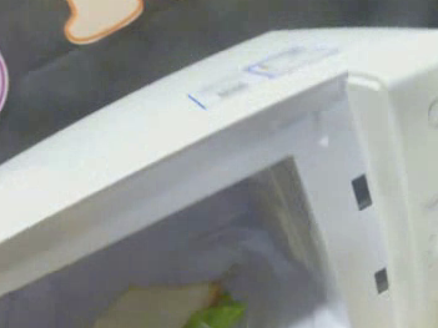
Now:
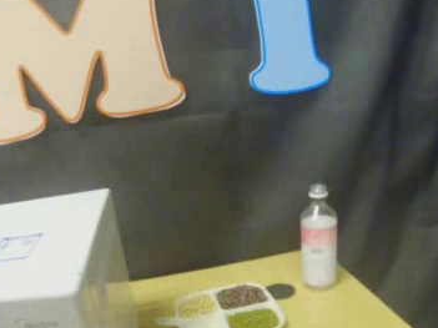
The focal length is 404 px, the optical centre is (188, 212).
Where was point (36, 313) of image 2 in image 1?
out of view
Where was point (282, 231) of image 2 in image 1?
hidden
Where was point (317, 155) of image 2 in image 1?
out of view
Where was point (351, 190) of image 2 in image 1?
out of view
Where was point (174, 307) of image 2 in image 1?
hidden
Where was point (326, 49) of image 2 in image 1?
out of view
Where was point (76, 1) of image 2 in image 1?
out of view
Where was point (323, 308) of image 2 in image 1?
out of view
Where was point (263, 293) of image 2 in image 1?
out of view
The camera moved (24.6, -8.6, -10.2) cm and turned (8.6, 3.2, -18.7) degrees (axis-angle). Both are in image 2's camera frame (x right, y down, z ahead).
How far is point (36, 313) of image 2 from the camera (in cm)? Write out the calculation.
Match in image 1: out of view, so can't triangulate
Depth by eye ≈ 27.5 cm
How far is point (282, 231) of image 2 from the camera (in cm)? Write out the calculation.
Match in image 1: hidden, so can't triangulate
Depth by eye ≈ 76.3 cm
